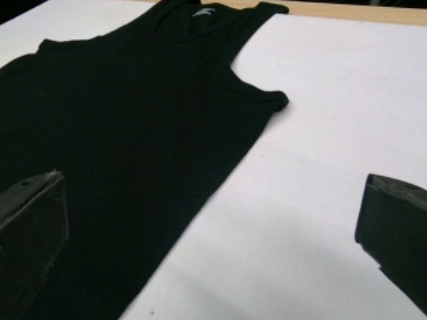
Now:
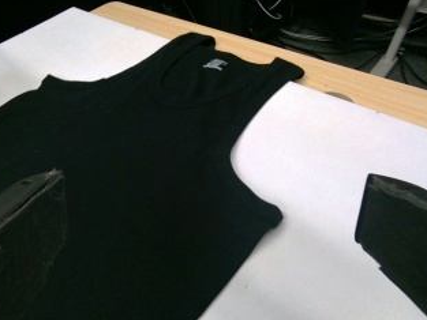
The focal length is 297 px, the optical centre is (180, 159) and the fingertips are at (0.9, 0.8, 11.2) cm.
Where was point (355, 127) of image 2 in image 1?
[344, 34]
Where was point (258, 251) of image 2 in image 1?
[270, 128]
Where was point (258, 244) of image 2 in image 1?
[268, 124]
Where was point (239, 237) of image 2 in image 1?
[250, 120]
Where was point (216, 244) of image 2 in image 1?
[228, 128]
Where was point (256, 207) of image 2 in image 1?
[260, 97]
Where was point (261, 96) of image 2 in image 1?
[252, 25]
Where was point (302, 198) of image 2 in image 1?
[303, 86]
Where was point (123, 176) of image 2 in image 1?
[129, 97]
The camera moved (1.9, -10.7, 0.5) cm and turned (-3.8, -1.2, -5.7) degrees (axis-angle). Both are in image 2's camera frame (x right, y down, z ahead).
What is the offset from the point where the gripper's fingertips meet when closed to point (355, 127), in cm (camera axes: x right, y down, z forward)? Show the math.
Match in image 1: (344, 34)
Lens distortion: small
Corrected for the turn = (344, 34) rotated by (3.8, 1.2, 5.7) degrees = (370, 27)
Disparity in y = 27 - 127 = -100 px
Pixels from centre = 27 - 159 = -132 px
Depth = (focal length * move down - pixels from centre * move ahead) / disparity = (297 * (-10.7) - (-132) * 0.5) / (-100) = (-3177.9 - (-66)) / (-100) = -3111.9 / (-100) = 31.1 cm
Right of the camera: about 18.5 cm
Down from the camera: about -3.4 cm
Offset = (right, down, depth) - fingertips = (18.5, -3.4, 31.1) - (0.9, 0.8, 11.2) = (17.6, -4.2, 19.9) cm
Between the fingers? no
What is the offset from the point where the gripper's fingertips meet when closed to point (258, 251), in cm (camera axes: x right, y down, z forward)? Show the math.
Match in image 1: (270, 128)
Lens distortion: small
Corrected for the turn = (270, 128) rotated by (3.8, 1.2, 5.7) degrees = (281, 117)
Disparity in y = 117 - 251 = -134 px
Pixels from centre = 117 - 159 = -42 px
Depth = (focal length * move down - pixels from centre * move ahead) / disparity = (297 * (-10.7) - (-42) * 0.5) / (-134) = (-3177.9 - (-21)) / (-134) = -3156.9 / (-134) = 23.6 cm
Right of the camera = (x - centre x) * depth / focal length = (258 - 180) * 23.6 / 297 = 6.2 cm
Down from the camera = (y - centre y) * depth / focal length = (251 - 159) * 23.6 / 297 = 7.3 cm
Offset = (right, down, depth) - fingertips = (6.2, 7.3, 23.6) - (0.9, 0.8, 11.2) = (5.3, 6.5, 12.4) cm
Between the fingers? no
